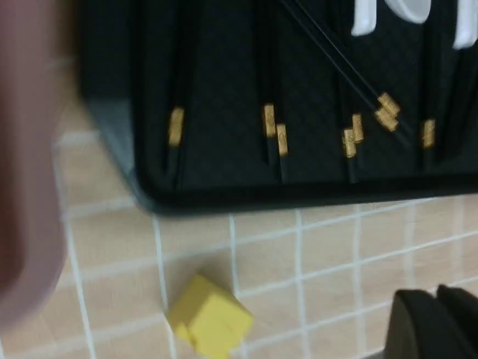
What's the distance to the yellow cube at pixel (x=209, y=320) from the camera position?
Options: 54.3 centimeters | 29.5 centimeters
29.5 centimeters
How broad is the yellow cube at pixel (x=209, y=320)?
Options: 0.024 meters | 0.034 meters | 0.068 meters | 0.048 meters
0.048 meters
